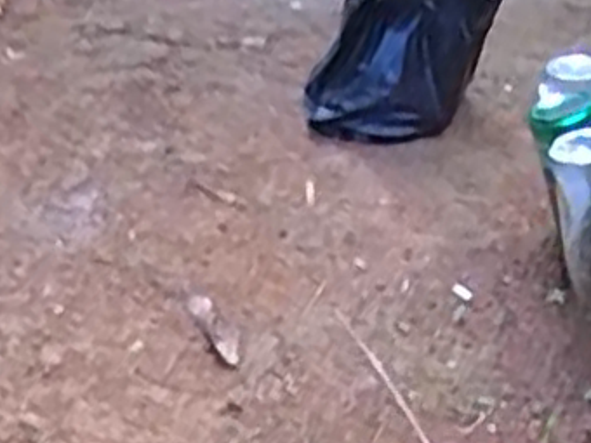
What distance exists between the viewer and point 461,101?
5.413 ft

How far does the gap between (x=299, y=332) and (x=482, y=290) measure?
204 mm

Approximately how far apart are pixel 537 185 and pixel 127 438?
58.1 centimetres

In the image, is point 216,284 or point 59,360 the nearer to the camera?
point 59,360

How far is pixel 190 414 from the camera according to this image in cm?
110.5

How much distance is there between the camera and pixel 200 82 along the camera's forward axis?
1645 mm

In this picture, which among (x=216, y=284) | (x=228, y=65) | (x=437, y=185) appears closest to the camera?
(x=216, y=284)

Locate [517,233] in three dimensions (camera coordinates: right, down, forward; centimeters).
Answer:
(25.6, 1.4, 133.0)

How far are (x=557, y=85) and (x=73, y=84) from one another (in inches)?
27.95

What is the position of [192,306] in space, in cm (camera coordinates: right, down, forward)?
(-10.6, 8.8, 121.8)

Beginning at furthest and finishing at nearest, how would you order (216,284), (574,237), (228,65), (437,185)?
(228,65)
(437,185)
(216,284)
(574,237)

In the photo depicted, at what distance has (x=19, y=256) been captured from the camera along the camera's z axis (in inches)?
50.76

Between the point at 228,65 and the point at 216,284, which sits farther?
the point at 228,65

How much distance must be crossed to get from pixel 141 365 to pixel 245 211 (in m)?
0.290

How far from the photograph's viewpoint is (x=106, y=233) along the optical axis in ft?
4.366

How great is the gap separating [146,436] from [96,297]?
212 mm

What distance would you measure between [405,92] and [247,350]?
474mm

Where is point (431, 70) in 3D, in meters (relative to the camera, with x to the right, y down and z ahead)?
(0.185, -0.204, 1.576)

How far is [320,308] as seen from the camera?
123.9 cm

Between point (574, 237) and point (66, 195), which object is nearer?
point (574, 237)

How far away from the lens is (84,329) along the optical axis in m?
1.190

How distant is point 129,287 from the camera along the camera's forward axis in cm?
125.5

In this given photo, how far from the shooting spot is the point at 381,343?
117.6 cm
